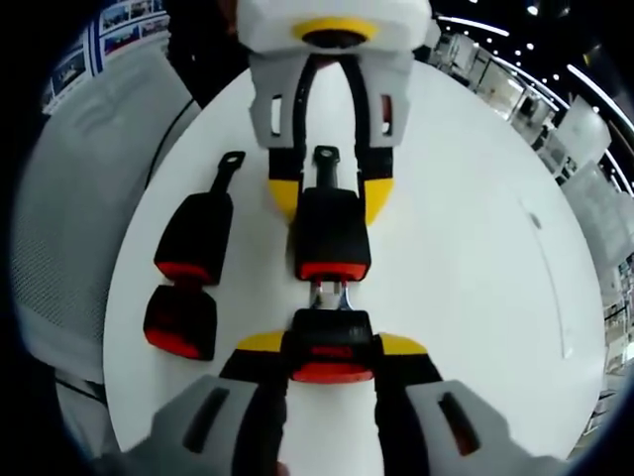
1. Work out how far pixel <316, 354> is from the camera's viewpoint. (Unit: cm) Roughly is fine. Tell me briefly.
Pixel <316, 354> sits 10 cm from the camera.
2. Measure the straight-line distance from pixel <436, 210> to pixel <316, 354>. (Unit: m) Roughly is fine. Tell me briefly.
Pixel <436, 210> and pixel <316, 354> sit about 0.19 m from each other.
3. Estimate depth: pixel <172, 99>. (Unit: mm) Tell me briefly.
Seen from the camera, pixel <172, 99> lies at a depth of 219 mm.
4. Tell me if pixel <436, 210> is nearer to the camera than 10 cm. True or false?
False.
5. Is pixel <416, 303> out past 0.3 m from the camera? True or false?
False.
